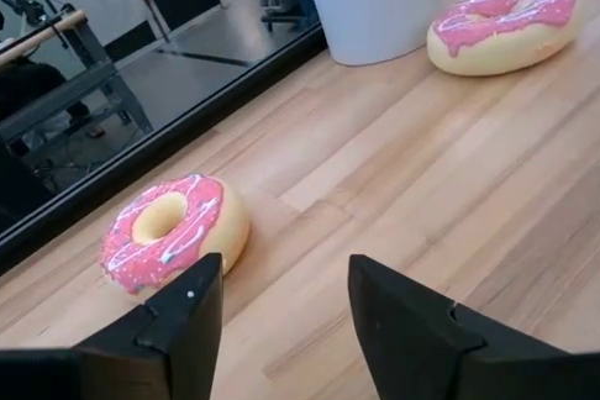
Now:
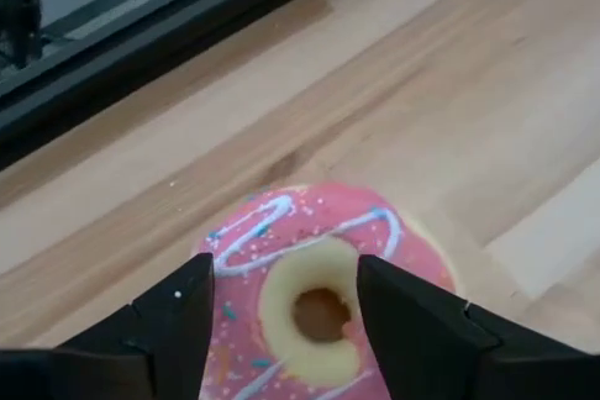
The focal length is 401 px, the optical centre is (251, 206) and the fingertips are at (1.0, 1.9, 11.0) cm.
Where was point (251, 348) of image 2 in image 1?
[123, 239]
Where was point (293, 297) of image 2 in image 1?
[152, 219]
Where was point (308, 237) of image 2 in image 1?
[160, 195]
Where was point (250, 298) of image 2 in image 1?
[128, 222]
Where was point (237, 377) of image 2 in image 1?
[114, 251]
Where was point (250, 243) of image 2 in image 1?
[134, 205]
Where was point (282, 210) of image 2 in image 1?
[152, 190]
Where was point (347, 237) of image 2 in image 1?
[176, 189]
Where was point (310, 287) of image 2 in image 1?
[162, 213]
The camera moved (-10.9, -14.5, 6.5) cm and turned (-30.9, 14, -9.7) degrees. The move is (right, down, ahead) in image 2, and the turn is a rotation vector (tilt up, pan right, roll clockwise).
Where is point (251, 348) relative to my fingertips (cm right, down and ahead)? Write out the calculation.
Same point in image 1: (123, 239)
Lens distortion: small
With the camera's turn undone = (123, 239) rotated by (30.9, -14, 9.7) degrees = (-10, -43)
Parallax in y = -43 - 348 = -391 px
Pixels from centre = -43 - 206 = -249 px
Depth = (focal length * move down - pixels from centre * move ahead) / parallax = (401 * (-14.5) - (-249) * 6.5) / (-391) = (-5814.5 - (-1618.5)) / (-391) = -4196 / (-391) = 10.7 cm
Right of the camera = (x - centre x) * depth / focal length = (251 - 251) * 10.7 / 401 = 0.0 cm
Down from the camera = (y - centre y) * depth / focal length = (348 - 206) * 10.7 / 401 = 3.8 cm
Offset = (right, down, depth) - fingertips = (0.0, 3.8, 10.7) - (1.0, 1.9, 11.0) = (-1.0, 1.9, -0.3) cm
Between the fingers? maybe
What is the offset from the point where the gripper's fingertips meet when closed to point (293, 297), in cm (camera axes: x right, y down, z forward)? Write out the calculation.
Same point in image 1: (152, 219)
Lens distortion: small
With the camera's turn undone = (152, 219) rotated by (30.9, -14, 9.7) degrees = (30, -63)
Parallax in y = -63 - 297 = -360 px
Pixels from centre = -63 - 206 = -269 px
Depth = (focal length * move down - pixels from centre * move ahead) / parallax = (401 * (-14.5) - (-269) * 6.5) / (-360) = (-5814.5 - (-1748.5)) / (-360) = -4066 / (-360) = 11.3 cm
Right of the camera = (x - centre x) * depth / focal length = (293 - 251) * 11.3 / 401 = 1.2 cm
Down from the camera = (y - centre y) * depth / focal length = (297 - 206) * 11.3 / 401 = 2.6 cm
Offset = (right, down, depth) - fingertips = (1.2, 2.6, 11.3) - (1.0, 1.9, 11.0) = (0.2, 0.7, 0.3) cm
Between the fingers? yes
